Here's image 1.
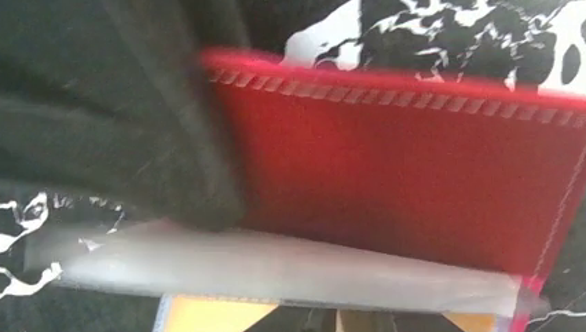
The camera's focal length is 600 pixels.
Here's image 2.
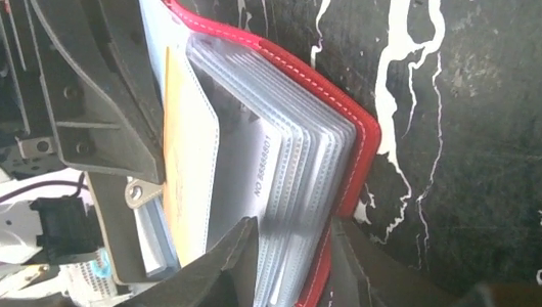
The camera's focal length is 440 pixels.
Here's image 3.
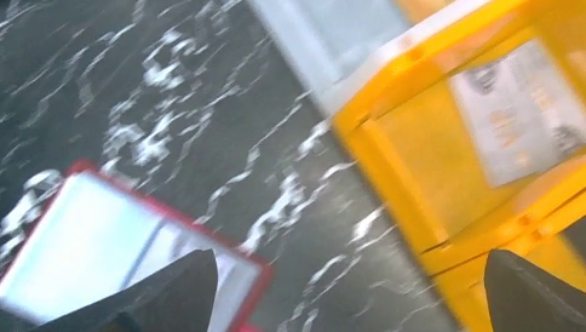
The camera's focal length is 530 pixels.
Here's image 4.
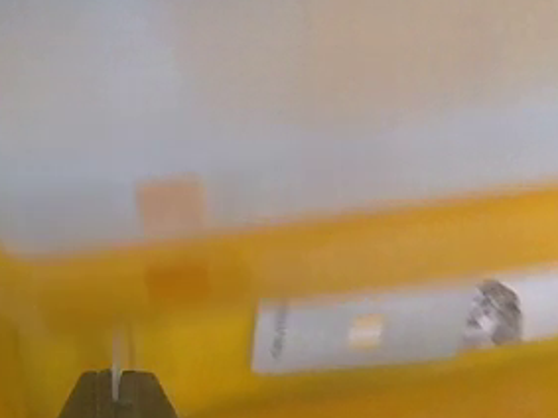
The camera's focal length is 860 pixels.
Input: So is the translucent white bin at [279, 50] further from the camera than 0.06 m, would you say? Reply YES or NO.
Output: YES
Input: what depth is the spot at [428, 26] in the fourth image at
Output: 0.111 m
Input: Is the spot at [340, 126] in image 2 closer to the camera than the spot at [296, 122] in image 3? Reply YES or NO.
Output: YES
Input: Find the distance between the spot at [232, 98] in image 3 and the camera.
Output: 0.386 m
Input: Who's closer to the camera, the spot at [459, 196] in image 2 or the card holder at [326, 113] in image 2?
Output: The spot at [459, 196] in image 2
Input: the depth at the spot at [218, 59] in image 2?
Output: 0.158 m
